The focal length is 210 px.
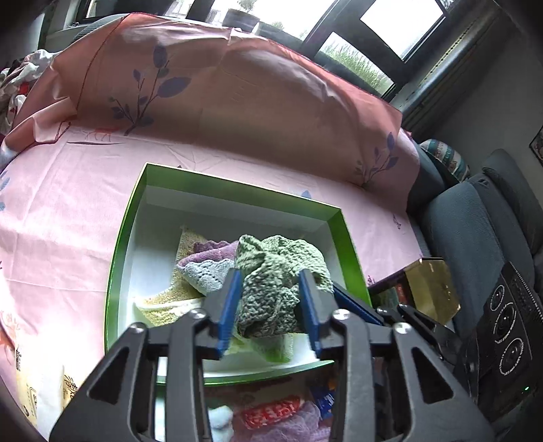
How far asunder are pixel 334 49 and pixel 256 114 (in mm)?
940

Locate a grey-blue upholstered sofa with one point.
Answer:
(475, 231)

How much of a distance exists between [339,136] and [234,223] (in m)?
0.348

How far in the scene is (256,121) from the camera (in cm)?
38.4

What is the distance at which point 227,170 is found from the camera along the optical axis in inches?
13.29

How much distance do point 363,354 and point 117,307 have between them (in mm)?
177

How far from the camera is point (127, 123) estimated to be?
0.959 feet

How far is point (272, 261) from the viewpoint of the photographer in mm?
129

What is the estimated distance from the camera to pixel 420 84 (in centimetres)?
79.8

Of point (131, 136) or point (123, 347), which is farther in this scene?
point (131, 136)

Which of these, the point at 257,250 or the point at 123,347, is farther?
the point at 257,250

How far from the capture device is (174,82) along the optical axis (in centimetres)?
28.5

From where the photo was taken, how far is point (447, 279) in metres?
0.218

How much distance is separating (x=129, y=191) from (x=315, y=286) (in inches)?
10.07

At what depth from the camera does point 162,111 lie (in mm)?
316

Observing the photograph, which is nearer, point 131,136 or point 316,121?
point 131,136

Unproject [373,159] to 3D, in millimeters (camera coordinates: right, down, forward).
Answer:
(281, -174, 509)

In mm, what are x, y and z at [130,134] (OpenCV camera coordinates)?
(-243, -151, 274)
